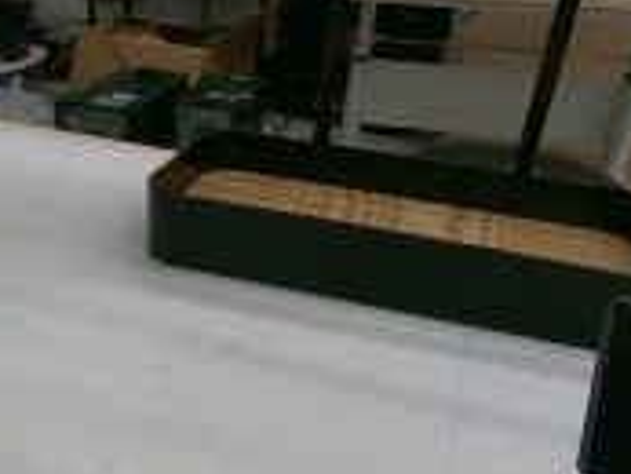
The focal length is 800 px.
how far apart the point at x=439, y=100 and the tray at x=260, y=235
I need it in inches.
They're about 64.2 inches apart.
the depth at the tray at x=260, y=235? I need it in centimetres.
It's about 30.2 centimetres away.
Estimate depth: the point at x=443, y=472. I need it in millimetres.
About 221 millimetres from the camera.
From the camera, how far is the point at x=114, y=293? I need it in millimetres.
Roughly 288 millimetres from the viewpoint.
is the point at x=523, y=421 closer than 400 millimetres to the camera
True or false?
True
